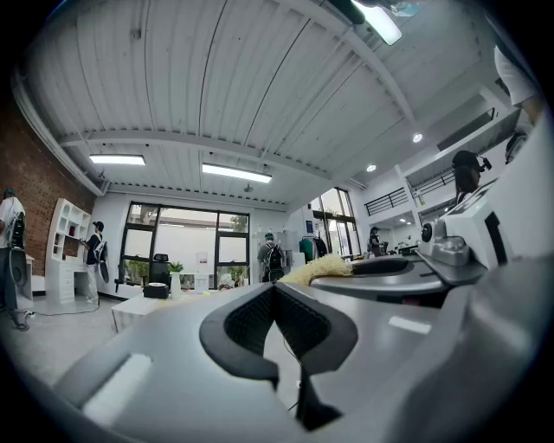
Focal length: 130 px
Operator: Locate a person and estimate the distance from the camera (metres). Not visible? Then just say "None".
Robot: (273,258), 2.66 m
